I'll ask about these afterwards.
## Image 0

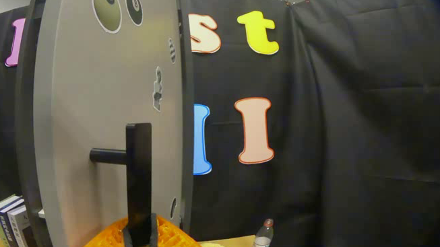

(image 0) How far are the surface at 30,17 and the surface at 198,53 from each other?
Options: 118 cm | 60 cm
60 cm
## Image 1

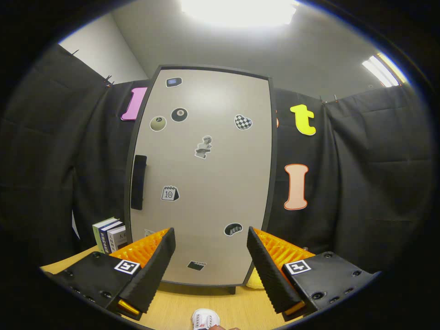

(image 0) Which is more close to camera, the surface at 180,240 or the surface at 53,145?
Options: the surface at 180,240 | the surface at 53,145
the surface at 53,145
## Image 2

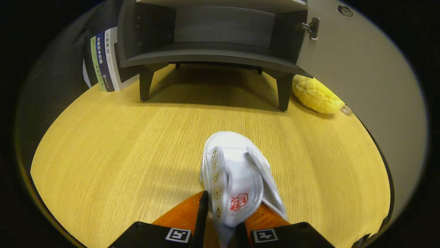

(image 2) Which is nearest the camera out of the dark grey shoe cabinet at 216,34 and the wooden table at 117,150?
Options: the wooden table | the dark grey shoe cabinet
the wooden table
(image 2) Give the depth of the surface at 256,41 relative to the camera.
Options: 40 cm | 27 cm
40 cm
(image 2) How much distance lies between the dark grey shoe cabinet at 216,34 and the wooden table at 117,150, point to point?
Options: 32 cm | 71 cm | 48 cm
48 cm
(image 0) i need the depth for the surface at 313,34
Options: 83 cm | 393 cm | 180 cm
83 cm
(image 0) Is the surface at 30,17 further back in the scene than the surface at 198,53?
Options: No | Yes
No
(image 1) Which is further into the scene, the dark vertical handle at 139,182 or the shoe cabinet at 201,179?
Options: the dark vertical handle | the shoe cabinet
the shoe cabinet
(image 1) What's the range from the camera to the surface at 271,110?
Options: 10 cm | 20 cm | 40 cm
40 cm
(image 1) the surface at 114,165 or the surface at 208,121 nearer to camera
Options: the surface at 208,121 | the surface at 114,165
the surface at 208,121
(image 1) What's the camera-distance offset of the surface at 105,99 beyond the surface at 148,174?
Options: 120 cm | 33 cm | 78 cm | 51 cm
51 cm
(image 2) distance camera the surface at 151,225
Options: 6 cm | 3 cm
6 cm
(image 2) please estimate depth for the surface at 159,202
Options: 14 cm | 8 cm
14 cm
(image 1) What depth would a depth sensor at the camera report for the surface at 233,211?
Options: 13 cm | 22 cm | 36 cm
36 cm
